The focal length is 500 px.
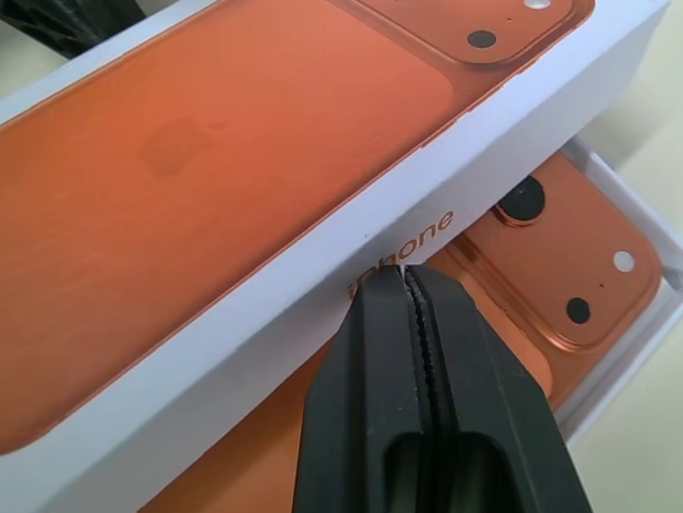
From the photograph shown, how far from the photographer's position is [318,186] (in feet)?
0.312

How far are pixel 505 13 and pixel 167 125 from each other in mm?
81

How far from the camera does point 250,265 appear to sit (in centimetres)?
8.8

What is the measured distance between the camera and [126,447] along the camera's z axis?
7.7cm

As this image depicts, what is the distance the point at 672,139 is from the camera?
0.542 ft

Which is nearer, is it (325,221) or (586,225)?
(325,221)

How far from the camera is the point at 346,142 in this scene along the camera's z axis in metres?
0.099

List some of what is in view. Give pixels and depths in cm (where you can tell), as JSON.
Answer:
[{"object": "shallow white rectangular cardboard lid", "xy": [277, 186], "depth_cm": 9.6}, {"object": "orange phone", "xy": [567, 262], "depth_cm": 12.9}, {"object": "white box", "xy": [650, 313]}]

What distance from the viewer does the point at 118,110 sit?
11.0 centimetres

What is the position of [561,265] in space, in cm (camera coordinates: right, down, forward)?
(5.8, 0.3, 12.8)

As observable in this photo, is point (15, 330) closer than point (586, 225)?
Yes

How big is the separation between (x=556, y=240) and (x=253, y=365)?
8.7 centimetres

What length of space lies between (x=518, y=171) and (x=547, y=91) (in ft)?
0.062

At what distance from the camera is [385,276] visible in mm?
87

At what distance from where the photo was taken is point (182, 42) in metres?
0.119

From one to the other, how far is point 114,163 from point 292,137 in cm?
3.7

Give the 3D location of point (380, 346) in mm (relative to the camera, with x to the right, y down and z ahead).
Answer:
(5, 12, 68)
